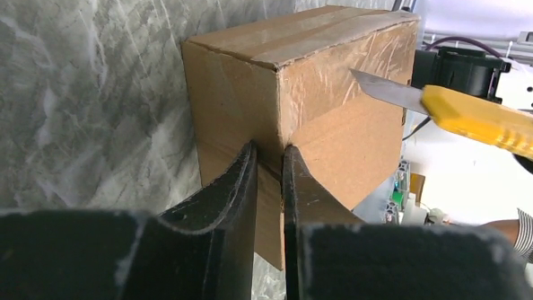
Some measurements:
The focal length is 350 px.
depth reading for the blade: 15.1 cm
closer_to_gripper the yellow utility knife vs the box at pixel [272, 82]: the box
